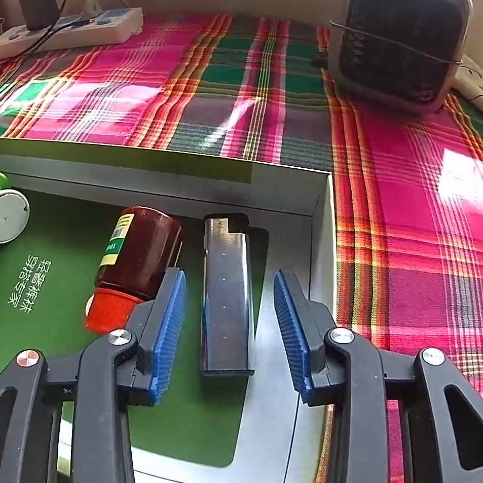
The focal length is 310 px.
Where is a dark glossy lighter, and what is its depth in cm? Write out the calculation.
Position in the image: (227, 290)
Opposite edges: (203, 294), (250, 294)
Size in pixels = 250 - 203 = 47 px
Real size ≈ 2.0 cm
Distance = focal length * real size / size in pixels = 310 * 2.0 / 47 = 13.2 cm
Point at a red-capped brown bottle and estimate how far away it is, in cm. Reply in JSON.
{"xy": [138, 260], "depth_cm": 11.9}
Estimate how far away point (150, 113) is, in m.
0.23
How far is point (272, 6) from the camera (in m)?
0.38
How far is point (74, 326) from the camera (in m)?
0.13
